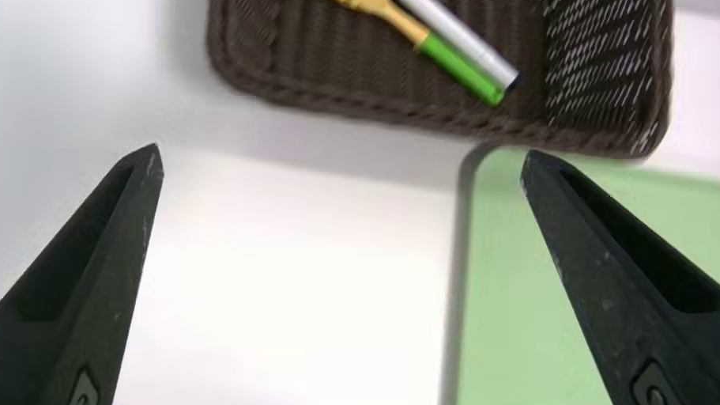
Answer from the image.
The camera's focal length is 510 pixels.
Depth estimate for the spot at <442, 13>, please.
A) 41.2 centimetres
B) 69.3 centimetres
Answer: A)
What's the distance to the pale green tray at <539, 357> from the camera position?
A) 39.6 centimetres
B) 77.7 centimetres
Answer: A)
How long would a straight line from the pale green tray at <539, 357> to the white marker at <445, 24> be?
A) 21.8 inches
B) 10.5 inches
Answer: B)
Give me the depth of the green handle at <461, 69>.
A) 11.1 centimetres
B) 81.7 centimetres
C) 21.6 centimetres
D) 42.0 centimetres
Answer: D)
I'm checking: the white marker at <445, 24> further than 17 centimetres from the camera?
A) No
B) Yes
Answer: B)
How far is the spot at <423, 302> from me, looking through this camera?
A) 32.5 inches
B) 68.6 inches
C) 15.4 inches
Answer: C)
